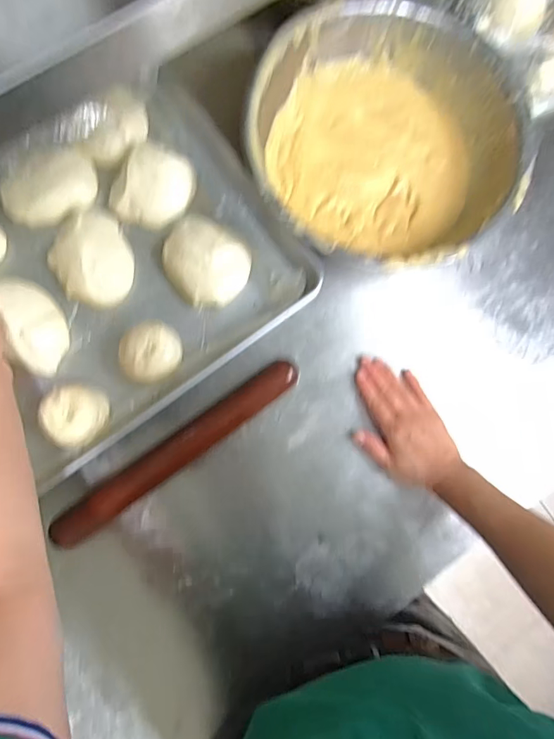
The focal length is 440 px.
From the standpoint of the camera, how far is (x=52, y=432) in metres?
0.462

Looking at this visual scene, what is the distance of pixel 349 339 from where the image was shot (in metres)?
0.561

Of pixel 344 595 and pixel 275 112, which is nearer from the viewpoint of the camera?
pixel 344 595

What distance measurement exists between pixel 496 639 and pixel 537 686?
15.2 centimetres

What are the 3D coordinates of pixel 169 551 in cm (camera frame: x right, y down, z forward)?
(-12.5, 21.1, 49.7)

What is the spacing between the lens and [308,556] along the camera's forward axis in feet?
1.659

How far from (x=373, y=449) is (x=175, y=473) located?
0.235 metres

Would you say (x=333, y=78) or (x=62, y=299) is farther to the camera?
(x=333, y=78)

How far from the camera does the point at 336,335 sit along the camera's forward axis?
1.833 ft

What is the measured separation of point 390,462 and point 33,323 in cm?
44.0

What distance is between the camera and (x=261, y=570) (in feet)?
1.640

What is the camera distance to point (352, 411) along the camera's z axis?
540 millimetres

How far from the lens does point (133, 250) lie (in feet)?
1.775

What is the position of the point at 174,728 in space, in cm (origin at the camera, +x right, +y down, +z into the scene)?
(-11.3, 39.6, 46.1)

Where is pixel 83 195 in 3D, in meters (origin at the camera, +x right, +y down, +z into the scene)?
(-0.240, -0.214, 0.549)

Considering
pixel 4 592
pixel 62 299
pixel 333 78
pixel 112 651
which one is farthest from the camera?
pixel 333 78

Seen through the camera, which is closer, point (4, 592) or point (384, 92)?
point (4, 592)

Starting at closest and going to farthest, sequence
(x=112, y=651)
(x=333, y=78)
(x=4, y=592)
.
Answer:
(x=4, y=592), (x=112, y=651), (x=333, y=78)

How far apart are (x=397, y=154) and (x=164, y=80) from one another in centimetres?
30.2

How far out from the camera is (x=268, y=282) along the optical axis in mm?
543

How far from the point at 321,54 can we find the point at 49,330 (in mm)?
468

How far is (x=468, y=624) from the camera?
1437mm

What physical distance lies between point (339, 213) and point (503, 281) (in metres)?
0.235
